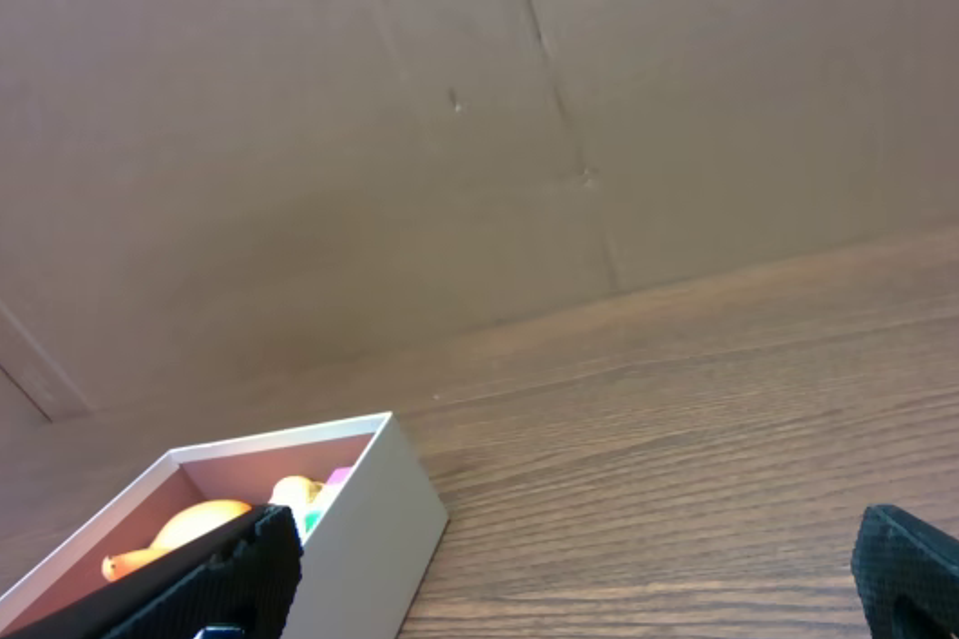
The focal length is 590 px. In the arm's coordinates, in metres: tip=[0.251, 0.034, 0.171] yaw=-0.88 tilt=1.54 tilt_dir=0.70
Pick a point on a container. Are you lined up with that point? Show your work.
Container: at (386, 525)
Going straight down, the gripper lands: below the image
Offset right in the image ≈ -0.153 m
Offset up in the image ≈ 0.174 m
Image right, in the arm's axes = (cos(yaw), sin(yaw)) = (cos(-0.88), sin(-0.88)) = (0.637, -0.771)
Image up, in the arm's axes = (-sin(yaw), cos(yaw)) = (0.771, 0.637)
Move = offset right × image right + offset up × image up = -0.153 × (0.637, -0.771) + 0.174 × (0.771, 0.637) = (0.037, 0.229) m
New position = tip + move = (0.251, 0.034) + (0.037, 0.229) = (0.288, 0.263) m
Distance to move = √(0.037² + 0.229²) = 0.232 m
Lined up (within 0.02 m)? 0.232 ≥ 0.02, so no
